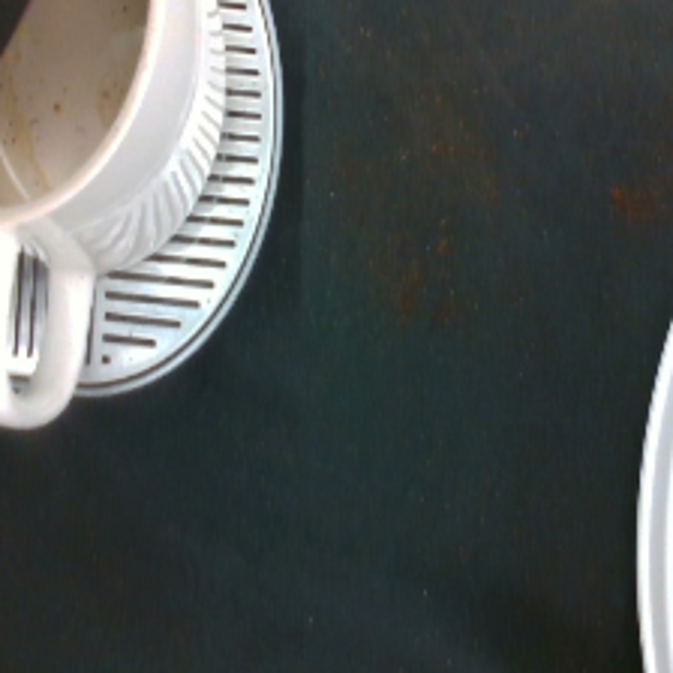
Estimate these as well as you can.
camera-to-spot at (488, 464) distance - 31.6 centimeters.
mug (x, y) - (91, 121)
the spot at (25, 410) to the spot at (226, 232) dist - 8.9 centimeters.
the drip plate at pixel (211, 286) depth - 29.2 centimeters.
